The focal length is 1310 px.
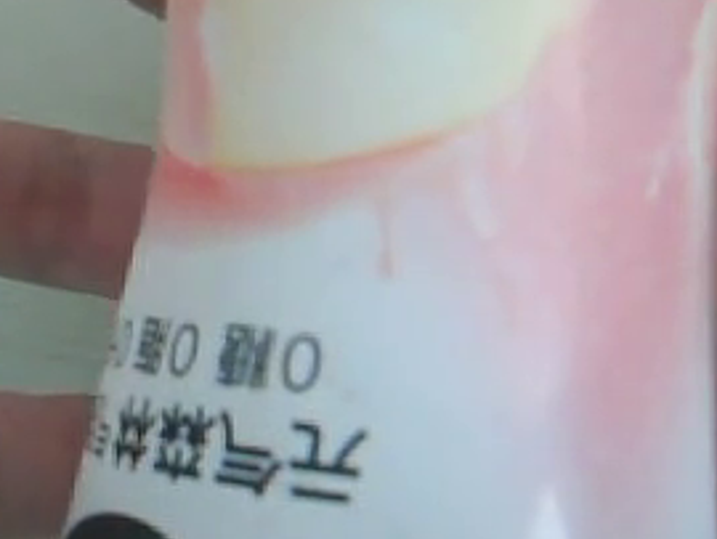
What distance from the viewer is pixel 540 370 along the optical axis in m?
0.091

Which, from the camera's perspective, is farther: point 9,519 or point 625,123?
point 9,519

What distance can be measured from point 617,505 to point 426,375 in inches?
0.65

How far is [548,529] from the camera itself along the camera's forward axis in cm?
8.9

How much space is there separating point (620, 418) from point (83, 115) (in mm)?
126

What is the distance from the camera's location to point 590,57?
0.096m

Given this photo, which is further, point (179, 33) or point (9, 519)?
point (9, 519)

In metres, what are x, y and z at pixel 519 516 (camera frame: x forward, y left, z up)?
(0.088, -0.011, -0.017)

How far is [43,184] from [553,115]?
0.067 m

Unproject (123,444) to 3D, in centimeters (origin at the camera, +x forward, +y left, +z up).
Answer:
(9.7, 1.7, -1.3)

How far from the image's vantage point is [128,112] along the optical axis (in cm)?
19.9

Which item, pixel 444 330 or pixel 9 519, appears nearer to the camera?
pixel 444 330

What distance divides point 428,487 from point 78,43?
0.428 ft

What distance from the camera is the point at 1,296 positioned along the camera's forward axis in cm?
19.8

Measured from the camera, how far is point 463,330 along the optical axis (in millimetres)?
90

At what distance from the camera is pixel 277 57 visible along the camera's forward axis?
0.096m

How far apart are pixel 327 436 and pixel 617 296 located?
0.023 meters

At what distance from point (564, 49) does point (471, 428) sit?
0.093 feet

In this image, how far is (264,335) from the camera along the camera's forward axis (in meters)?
0.093

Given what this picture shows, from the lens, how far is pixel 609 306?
0.094 meters

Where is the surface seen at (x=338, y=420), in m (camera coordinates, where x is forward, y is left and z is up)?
(0.090, 0.001, -0.010)
